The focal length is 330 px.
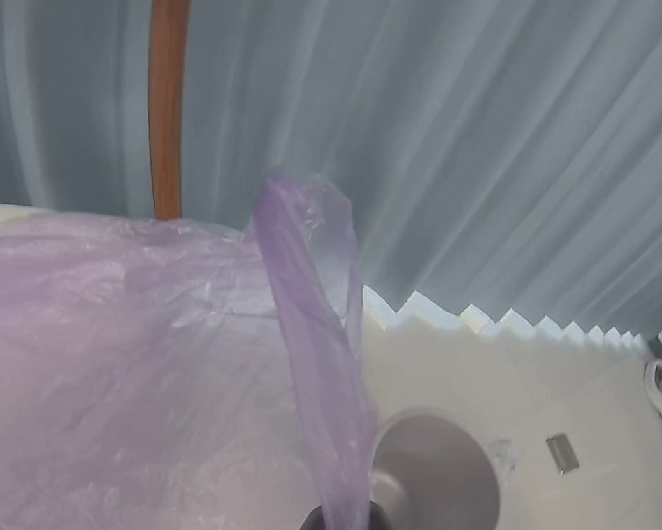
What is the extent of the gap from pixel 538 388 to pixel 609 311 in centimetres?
59.6

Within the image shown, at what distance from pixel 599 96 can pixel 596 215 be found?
1.069 feet

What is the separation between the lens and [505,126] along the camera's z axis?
0.584m

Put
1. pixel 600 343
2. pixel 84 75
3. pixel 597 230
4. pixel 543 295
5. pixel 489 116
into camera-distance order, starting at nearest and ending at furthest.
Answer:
1. pixel 84 75
2. pixel 489 116
3. pixel 597 230
4. pixel 543 295
5. pixel 600 343

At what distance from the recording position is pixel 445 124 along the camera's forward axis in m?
0.615

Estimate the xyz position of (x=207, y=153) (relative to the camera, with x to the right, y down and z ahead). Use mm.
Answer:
(-215, -201, 563)

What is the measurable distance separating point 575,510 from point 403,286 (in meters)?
0.799

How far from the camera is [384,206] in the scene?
616 mm

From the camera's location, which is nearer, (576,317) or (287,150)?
(287,150)

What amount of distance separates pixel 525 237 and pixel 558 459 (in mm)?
643

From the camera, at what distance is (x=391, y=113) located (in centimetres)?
55.4

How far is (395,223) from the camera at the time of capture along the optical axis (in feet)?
2.576

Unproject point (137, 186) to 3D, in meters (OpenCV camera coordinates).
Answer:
(-0.356, -0.158, 0.570)

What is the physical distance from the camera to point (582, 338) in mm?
1249

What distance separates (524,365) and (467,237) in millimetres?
513

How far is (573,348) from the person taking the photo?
45.73 inches

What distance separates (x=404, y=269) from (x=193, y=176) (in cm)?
53.5

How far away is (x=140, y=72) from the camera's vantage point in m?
0.444

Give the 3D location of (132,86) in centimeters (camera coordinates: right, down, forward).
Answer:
(-30.6, -29.3, 45.5)

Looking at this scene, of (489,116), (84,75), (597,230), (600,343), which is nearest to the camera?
(84,75)

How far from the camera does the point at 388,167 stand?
58.1 cm

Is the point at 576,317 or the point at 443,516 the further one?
the point at 576,317

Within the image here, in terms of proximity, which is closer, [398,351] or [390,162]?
[390,162]
